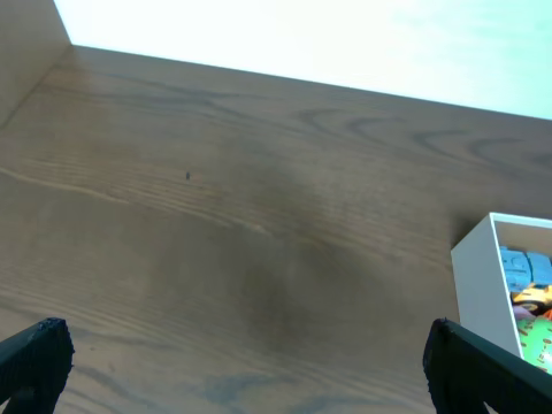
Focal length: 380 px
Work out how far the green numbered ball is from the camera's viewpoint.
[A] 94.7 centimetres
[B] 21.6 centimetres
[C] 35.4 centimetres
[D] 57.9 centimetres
C

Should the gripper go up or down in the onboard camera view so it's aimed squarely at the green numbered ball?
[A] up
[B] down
B

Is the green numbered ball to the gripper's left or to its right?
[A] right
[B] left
A

